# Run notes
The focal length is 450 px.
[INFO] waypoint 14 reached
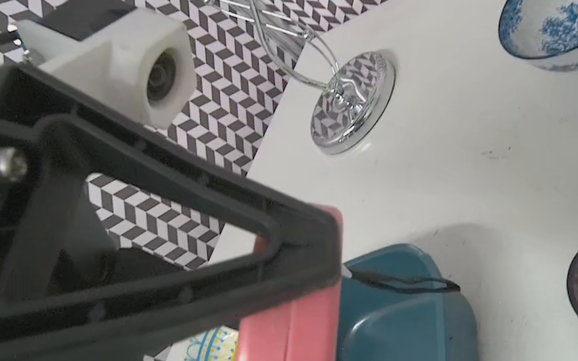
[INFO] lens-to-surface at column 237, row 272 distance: 10.5 cm.
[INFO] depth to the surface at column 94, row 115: 10.7 cm.
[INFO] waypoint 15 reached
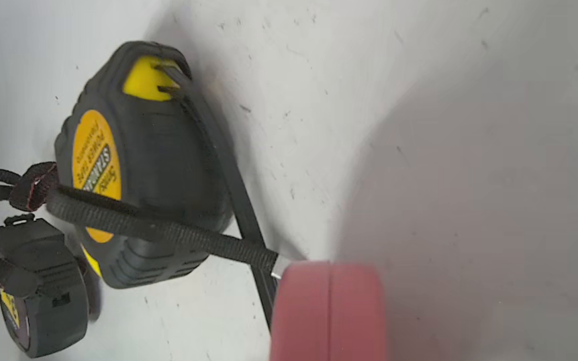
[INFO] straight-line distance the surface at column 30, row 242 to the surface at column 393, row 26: 21.2 cm.
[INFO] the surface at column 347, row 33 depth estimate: 11.4 cm.
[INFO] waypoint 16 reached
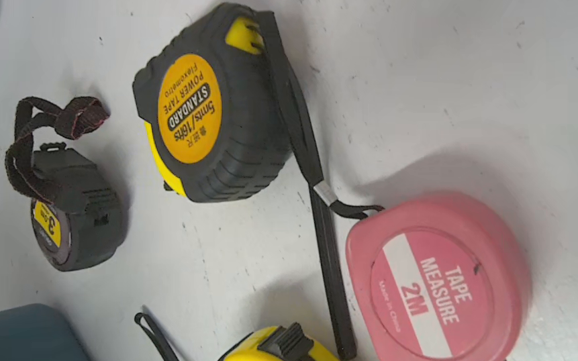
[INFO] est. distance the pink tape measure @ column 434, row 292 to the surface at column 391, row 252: 1.8 cm.
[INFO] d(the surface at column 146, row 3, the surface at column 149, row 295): 15.7 cm.
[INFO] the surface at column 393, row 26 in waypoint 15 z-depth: 10.5 cm.
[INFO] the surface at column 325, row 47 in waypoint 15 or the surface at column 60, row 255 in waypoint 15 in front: The surface at column 325, row 47 in waypoint 15.
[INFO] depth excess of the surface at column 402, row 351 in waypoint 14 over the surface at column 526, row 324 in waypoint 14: 5.8 cm.
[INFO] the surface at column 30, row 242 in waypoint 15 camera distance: 23.2 cm.
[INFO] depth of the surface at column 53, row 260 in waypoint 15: 22.7 cm.
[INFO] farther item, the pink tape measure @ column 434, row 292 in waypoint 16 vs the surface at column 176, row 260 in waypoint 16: The surface at column 176, row 260 in waypoint 16.
